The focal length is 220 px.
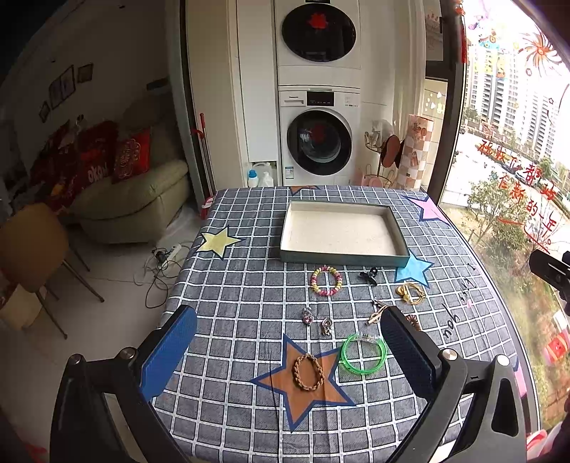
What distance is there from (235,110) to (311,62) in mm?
637

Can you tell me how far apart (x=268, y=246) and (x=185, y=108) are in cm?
116.8

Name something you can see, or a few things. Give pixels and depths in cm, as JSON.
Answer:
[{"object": "shallow tray", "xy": [341, 232], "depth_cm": 54.4}, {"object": "checked tablecloth", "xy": [249, 285], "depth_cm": 43.5}]

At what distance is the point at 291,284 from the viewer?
43.4 cm

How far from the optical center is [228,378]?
0.29m

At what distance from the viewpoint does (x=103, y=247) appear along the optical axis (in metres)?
1.37

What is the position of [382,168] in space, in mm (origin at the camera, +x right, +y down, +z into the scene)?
(760, -598, 1571)

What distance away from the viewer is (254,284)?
0.44 meters

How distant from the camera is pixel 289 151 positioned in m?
1.57

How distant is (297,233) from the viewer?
1.794 feet

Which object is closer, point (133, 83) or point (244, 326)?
point (244, 326)

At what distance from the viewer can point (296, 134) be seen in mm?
1452

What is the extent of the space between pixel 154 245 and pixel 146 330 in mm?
661

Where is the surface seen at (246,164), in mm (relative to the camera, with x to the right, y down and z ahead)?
(-304, -595, 1555)

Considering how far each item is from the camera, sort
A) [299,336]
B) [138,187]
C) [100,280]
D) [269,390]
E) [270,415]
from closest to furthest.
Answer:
[270,415] < [269,390] < [299,336] < [138,187] < [100,280]

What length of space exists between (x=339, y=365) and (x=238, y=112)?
1445mm

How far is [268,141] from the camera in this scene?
1.55 metres

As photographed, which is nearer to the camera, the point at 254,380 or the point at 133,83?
the point at 254,380
